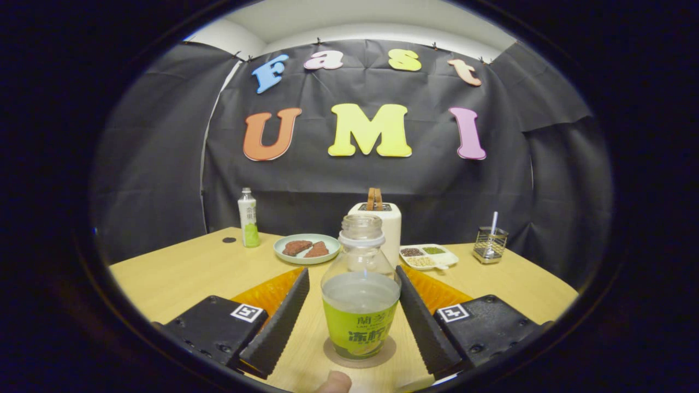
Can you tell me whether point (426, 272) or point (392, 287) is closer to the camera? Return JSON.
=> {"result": "point (392, 287)"}
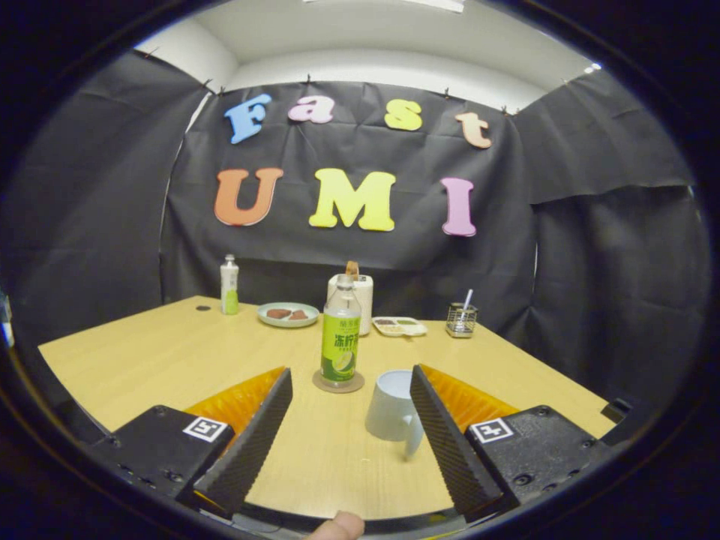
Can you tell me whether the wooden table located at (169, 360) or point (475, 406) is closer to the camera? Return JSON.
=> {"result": "point (475, 406)"}
